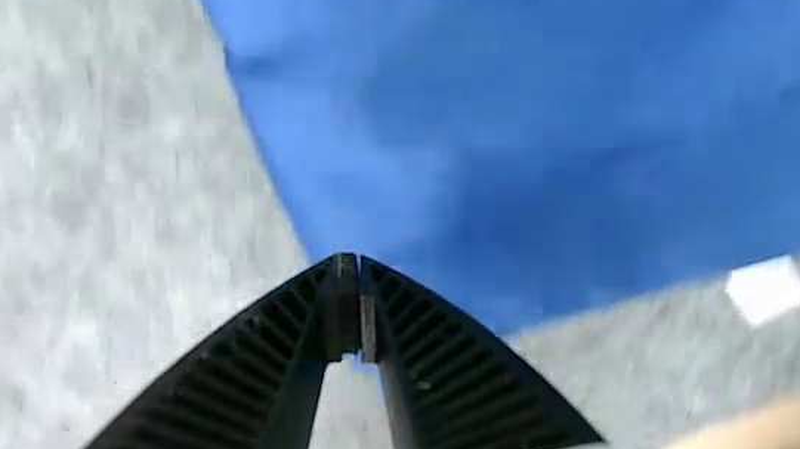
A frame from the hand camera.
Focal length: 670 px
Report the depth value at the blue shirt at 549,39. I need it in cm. 16.0 cm
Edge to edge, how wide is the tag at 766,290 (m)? 0.020 m
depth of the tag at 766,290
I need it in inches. 7.5 in
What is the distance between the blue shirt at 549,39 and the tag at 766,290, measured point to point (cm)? 9.9 cm
